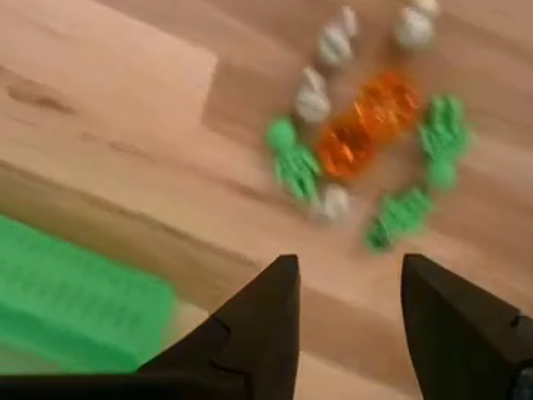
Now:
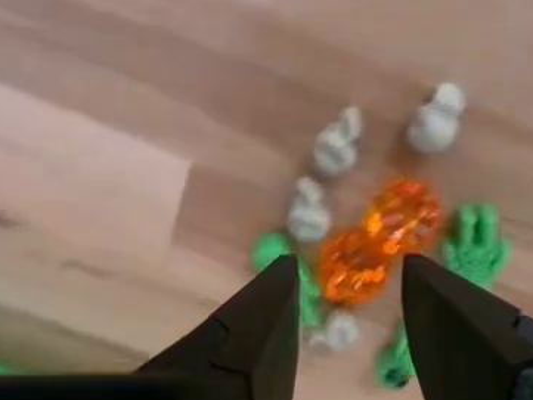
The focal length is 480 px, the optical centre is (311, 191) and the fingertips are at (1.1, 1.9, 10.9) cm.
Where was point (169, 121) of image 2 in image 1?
[200, 21]
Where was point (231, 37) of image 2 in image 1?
out of view
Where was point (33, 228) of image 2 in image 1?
[88, 114]
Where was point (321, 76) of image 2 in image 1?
out of view
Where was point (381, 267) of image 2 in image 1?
[369, 146]
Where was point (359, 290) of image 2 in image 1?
[351, 165]
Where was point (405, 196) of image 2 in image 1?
[390, 87]
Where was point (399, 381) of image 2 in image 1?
[386, 248]
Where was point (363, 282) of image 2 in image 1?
[355, 159]
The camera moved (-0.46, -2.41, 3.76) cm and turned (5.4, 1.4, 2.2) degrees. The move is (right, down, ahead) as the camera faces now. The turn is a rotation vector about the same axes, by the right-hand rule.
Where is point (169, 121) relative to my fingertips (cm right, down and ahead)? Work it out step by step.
Match in image 1: (200, 21)
Lens distortion: small
Corrected for the turn = (200, 21) rotated by (-5.4, -1.4, -2.2) degrees = (185, 74)
Disparity in y = 74 - 121 = -47 px
Pixels from centre = 74 - 191 = -117 px
Depth = (focal length × move down - pixels from centre × move ahead) / disparity = (480 × (-2.41) - (-117) × 3.76) / (-47) = (-1156.8 - (-439.92)) / (-47) = -716.88 / (-47) = 15.3 cm
Right of the camera = (x - centre x) × depth / focal length = (169 - 311) × 15.3 / 480 = -4.5 cm
Down from the camera = (y - centre y) × depth / focal length = (121 - 191) × 15.3 / 480 = -2.2 cm
Offset = (right, down, depth) - fingertips = (-4.5, -2.2, 15.3) - (1.1, 1.9, 10.9) = (-5.6, -4.1, 4.4) cm
If I closed now, would that point be between the fingertips? no
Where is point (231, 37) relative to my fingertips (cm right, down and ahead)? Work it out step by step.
Match in image 1: out of view, so can't triangulate
Estimated depth ≈ 13.6 cm
Right of the camera = (x - centre x) × depth / focal length = (231 - 311) × 13.6 / 480 = -2.3 cm
Down from the camera = (y - centre y) × depth / focal length = (37 - 191) × 13.6 / 480 = -4.4 cm
Offset = (right, down, depth) - fingertips = (-2.3, -4.4, 13.6) - (1.1, 1.9, 10.9) = (-3.4, -6.3, 2.7) cm
If I closed now, would that point be between the fingertips? no
